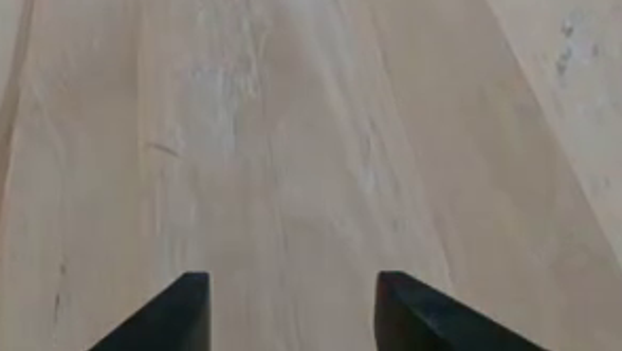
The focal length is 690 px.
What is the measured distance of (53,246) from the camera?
211mm

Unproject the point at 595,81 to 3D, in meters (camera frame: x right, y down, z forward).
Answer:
(0.099, -0.033, 0.255)

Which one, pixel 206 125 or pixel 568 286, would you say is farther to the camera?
pixel 206 125

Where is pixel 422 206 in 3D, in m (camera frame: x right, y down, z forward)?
(0.034, 0.010, 0.221)

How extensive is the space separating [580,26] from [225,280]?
16.9cm

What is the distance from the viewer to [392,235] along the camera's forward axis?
21.4 centimetres

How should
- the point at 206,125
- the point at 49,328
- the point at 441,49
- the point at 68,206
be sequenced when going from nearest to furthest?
the point at 49,328 < the point at 68,206 < the point at 206,125 < the point at 441,49

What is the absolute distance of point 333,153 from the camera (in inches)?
9.24

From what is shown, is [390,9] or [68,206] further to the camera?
[390,9]

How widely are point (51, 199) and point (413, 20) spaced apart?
0.508ft

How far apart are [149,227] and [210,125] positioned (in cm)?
4.6

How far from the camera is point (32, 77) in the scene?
25.9 centimetres

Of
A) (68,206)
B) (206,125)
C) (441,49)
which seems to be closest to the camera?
(68,206)

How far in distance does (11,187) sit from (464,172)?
5.99 inches

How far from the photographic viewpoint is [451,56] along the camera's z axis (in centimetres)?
26.4

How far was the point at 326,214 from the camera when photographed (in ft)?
0.719

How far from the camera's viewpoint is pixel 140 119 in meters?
0.245

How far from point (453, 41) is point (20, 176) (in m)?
0.168

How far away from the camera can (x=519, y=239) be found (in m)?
0.213

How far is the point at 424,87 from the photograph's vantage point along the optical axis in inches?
9.99

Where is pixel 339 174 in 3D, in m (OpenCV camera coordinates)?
(0.008, 0.000, 0.229)

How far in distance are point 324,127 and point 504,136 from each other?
0.060 meters
